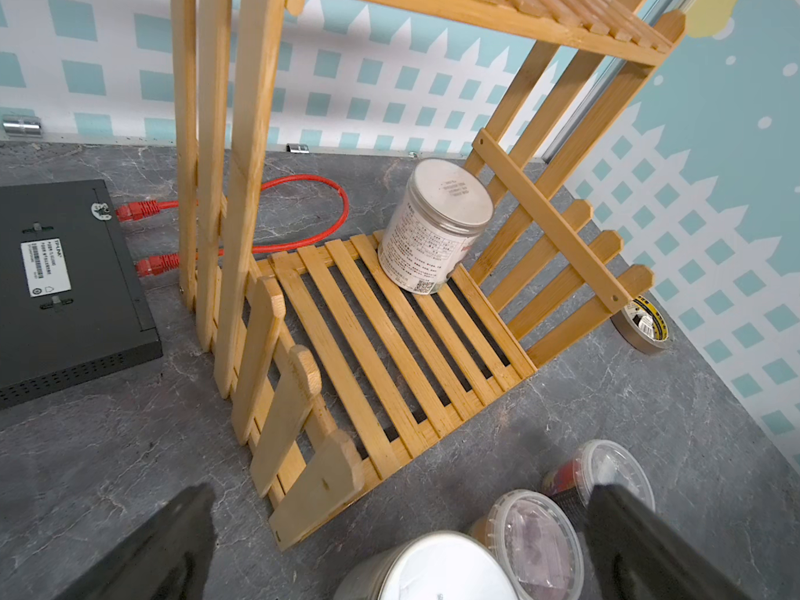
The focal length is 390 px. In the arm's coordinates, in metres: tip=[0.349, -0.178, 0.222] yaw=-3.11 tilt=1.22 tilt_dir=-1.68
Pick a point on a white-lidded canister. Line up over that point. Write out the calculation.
White-lidded canister: at (443, 215)
Spot straight below the gripper: (275, 597)
Offset right in the picture ≈ 0.077 m
Offset up in the picture ≈ 0.241 m
Picture right, in the arm's axes = (cos(yaw), sin(yaw)) = (cos(-3.11), sin(-3.11)) = (-1.000, -0.032)
Picture up, in the arm's axes = (-sin(yaw), cos(yaw)) = (0.032, -1.000)
Move = offset right × picture right + offset up × picture up = 0.077 × (-1.000, -0.032) + 0.241 × (0.032, -1.000) = (-0.069, -0.243) m
Target = tip + move = (0.349, -0.178) + (-0.069, -0.243) = (0.280, -0.421) m
Distance to move = √((-0.069)² + (-0.243)²) = 0.253 m
Lined up before moving (within 0.02 m)? 0.253 ≥ 0.02, so no
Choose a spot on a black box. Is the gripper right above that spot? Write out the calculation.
Black box: at (48, 305)
Spot straight below the gripper: (275, 597)
Offset right in the picture ≈ -0.183 m
Offset up in the picture ≈ 0.140 m
Picture right, in the arm's axes = (cos(yaw), sin(yaw)) = (cos(-3.11), sin(-3.11)) = (-1.000, -0.032)
Picture up, in the arm's axes = (-sin(yaw), cos(yaw)) = (0.032, -1.000)
Move = offset right × picture right + offset up × picture up = -0.183 × (-1.000, -0.032) + 0.140 × (0.032, -1.000) = (0.187, -0.134) m
Target = tip + move = (0.349, -0.178) + (0.187, -0.134) = (0.536, -0.312) m
Distance to move = √(0.187² + (-0.134)²) = 0.230 m
Lined up (within 0.02 m)? 0.230 ≥ 0.02, so no
